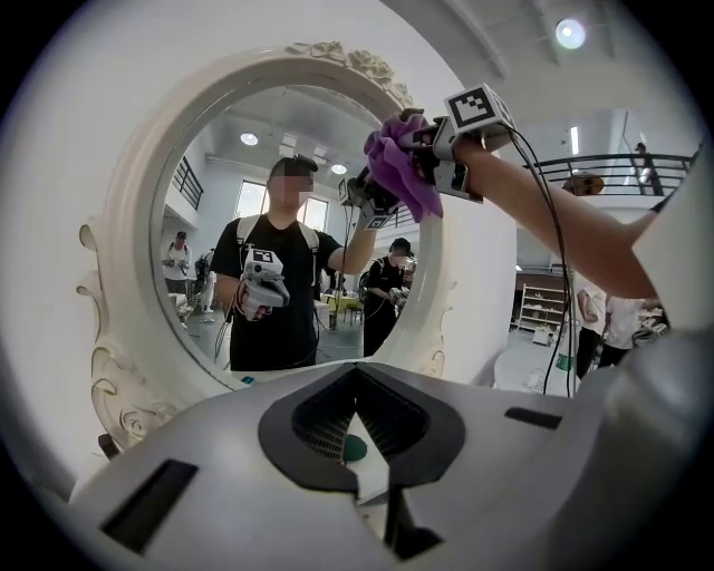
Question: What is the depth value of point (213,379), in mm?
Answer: 151

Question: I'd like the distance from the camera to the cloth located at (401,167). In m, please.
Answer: 0.263

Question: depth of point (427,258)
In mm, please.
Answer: 343

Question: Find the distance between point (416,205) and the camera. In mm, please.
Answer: 322

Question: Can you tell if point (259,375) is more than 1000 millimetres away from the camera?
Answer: no

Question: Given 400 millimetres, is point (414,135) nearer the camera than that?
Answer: yes

